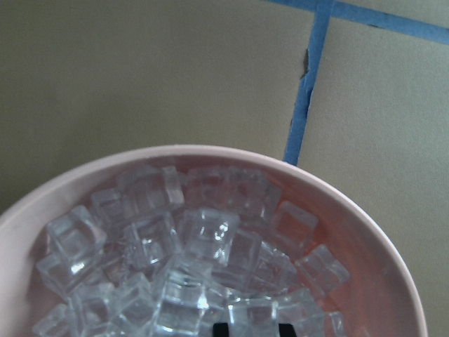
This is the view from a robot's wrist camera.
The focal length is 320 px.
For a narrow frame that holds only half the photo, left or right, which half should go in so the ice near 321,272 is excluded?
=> left
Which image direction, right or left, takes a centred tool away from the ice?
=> left
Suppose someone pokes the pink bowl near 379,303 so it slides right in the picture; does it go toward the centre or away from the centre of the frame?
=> away from the centre
